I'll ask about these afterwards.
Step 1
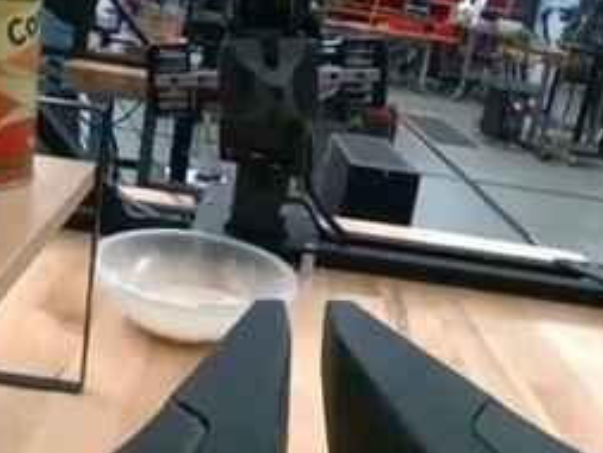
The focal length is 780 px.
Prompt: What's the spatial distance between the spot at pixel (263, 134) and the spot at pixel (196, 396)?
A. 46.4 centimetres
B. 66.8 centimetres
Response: B. 66.8 centimetres

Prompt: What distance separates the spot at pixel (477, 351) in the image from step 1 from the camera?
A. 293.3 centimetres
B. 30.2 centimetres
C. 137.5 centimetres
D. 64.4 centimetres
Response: D. 64.4 centimetres

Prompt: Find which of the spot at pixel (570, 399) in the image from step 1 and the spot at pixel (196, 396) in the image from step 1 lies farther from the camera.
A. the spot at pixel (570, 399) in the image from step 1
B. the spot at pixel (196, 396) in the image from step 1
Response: A. the spot at pixel (570, 399) in the image from step 1

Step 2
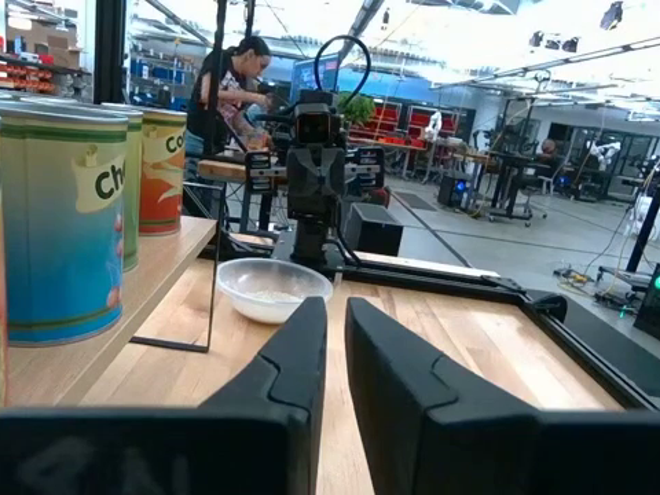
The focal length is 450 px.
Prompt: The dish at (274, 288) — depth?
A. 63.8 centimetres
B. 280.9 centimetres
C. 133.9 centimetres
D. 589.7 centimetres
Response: A. 63.8 centimetres

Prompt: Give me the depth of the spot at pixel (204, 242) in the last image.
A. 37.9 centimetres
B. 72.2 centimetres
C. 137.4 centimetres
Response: A. 37.9 centimetres

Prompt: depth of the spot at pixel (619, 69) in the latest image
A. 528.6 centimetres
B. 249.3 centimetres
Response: A. 528.6 centimetres

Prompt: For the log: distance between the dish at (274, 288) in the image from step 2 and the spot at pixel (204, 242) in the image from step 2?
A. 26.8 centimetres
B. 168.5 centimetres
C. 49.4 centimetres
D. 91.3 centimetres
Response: A. 26.8 centimetres

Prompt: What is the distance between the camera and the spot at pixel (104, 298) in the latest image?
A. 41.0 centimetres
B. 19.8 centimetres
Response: B. 19.8 centimetres

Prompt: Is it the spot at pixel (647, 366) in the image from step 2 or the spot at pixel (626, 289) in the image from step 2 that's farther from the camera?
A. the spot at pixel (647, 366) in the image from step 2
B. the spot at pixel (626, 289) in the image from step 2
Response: B. the spot at pixel (626, 289) in the image from step 2

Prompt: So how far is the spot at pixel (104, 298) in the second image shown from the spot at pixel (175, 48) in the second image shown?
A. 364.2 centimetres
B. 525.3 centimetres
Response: B. 525.3 centimetres

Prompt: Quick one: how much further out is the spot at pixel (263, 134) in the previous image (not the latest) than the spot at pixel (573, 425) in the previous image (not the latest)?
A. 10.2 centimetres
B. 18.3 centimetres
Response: B. 18.3 centimetres

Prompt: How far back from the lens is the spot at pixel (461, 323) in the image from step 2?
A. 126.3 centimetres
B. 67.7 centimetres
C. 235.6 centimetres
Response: B. 67.7 centimetres

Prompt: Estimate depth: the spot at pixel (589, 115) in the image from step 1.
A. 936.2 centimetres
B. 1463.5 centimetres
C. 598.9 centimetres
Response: C. 598.9 centimetres

